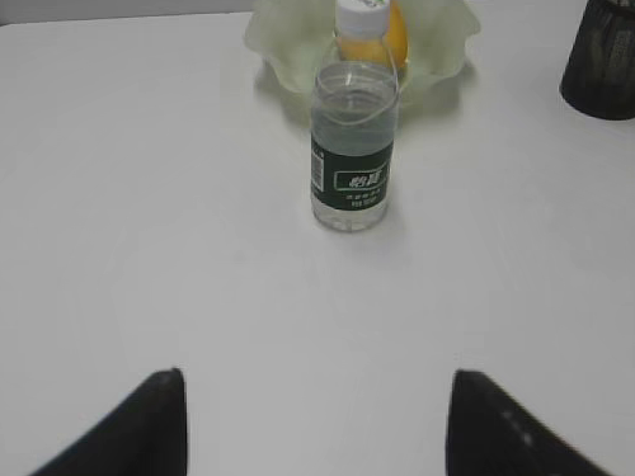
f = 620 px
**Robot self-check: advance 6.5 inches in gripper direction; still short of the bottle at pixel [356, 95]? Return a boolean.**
true

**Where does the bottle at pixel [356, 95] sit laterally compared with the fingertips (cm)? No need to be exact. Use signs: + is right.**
3

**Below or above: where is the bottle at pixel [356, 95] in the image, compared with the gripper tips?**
above

